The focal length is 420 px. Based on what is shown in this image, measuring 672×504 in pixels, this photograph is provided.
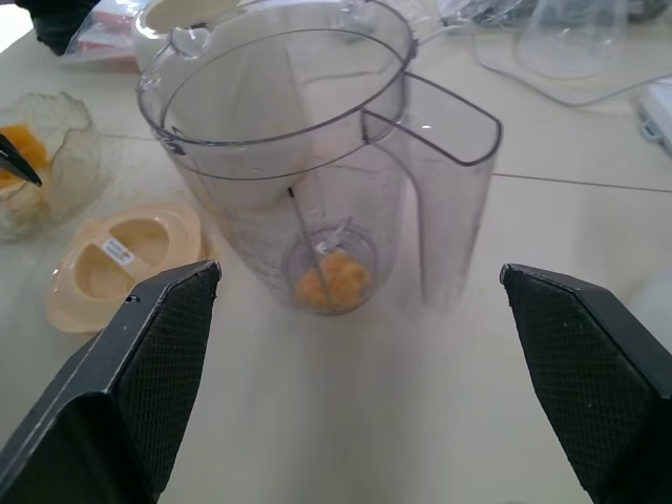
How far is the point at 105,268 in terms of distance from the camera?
1.082 feet

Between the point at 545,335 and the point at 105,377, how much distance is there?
0.254 feet

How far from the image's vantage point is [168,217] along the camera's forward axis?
346mm

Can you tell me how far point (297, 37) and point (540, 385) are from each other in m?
0.215

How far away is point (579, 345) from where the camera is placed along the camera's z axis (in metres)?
0.071

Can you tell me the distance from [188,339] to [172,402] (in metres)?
0.012

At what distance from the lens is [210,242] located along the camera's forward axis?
1.115 ft

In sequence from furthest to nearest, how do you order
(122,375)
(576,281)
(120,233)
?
(120,233)
(576,281)
(122,375)

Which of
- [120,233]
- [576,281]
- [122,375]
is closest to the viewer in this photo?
[122,375]

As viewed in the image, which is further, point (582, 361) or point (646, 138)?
point (646, 138)

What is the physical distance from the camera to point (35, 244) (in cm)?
37.6

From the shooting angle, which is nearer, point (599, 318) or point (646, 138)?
point (599, 318)

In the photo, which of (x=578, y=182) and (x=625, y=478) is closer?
(x=625, y=478)

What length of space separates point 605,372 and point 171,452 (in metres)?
0.072

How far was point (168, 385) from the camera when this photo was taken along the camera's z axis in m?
0.069

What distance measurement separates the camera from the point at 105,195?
1.314ft

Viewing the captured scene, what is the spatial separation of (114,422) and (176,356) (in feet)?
0.057

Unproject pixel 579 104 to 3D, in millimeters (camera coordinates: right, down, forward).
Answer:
(216, -129, 360)

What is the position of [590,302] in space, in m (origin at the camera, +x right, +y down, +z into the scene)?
(0.045, 0.009, 0.072)

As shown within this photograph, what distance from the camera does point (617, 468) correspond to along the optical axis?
6.2 cm

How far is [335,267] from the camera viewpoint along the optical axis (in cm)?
25.3

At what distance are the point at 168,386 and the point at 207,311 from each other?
0.081 feet

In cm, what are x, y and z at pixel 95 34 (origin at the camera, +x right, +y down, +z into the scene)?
(-32.4, -29.8, 56.3)
